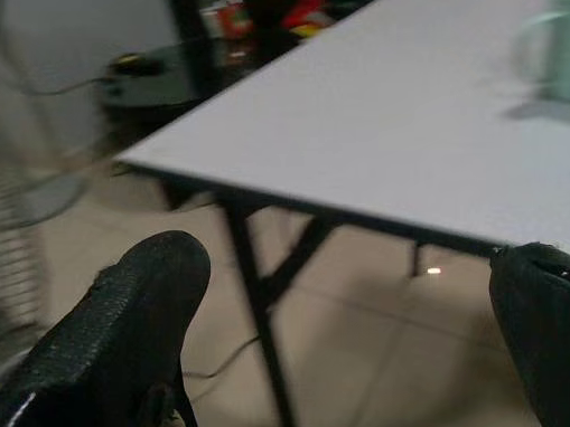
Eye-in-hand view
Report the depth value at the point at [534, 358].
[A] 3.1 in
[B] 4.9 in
A
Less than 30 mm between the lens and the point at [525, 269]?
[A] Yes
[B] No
B
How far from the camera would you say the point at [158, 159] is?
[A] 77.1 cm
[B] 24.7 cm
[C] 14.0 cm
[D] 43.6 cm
D
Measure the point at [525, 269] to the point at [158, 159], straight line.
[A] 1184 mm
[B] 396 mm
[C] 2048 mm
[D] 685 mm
B
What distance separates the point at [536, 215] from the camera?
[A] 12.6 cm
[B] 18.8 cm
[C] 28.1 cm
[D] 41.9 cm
C
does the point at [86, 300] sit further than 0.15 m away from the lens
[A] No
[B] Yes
A
